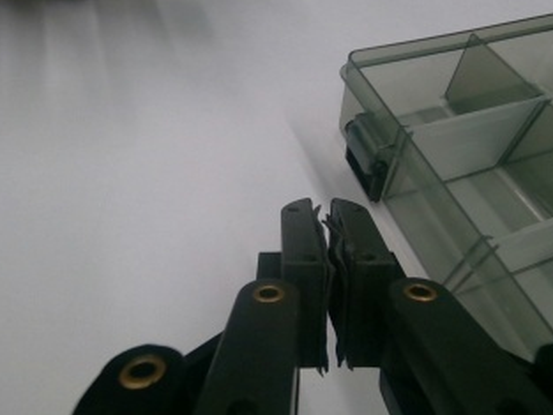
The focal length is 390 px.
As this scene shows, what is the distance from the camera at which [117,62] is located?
0.228 m

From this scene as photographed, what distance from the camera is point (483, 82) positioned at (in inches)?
6.77

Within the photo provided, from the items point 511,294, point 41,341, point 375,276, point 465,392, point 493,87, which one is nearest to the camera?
point 465,392

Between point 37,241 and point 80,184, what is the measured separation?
0.031 m

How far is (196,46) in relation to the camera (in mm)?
238

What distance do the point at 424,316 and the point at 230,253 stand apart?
0.341 ft

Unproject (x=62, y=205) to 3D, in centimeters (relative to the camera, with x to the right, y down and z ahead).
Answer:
(-9.3, -0.1, 17.0)

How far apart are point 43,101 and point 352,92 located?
0.165 m

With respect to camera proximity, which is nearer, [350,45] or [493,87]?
[493,87]

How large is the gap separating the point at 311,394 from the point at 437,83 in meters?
0.155

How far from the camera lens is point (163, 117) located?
0.661ft

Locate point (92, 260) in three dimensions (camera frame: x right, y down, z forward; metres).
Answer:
(-0.073, 0.021, 0.154)

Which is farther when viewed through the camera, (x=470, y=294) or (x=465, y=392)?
(x=470, y=294)

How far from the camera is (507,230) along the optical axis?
0.160 m

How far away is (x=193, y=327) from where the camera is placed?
0.139 metres

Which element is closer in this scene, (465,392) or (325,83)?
(465,392)

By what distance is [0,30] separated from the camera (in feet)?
0.808

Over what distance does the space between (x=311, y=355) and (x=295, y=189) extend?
103 mm

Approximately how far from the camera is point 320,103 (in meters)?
0.207

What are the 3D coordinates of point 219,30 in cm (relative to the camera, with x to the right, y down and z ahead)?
(-3.6, -11.4, 24.8)

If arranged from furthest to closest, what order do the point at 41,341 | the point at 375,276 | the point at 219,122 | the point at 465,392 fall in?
the point at 219,122
the point at 41,341
the point at 375,276
the point at 465,392

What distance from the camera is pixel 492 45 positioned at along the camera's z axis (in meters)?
0.178

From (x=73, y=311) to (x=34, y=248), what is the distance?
0.035 metres
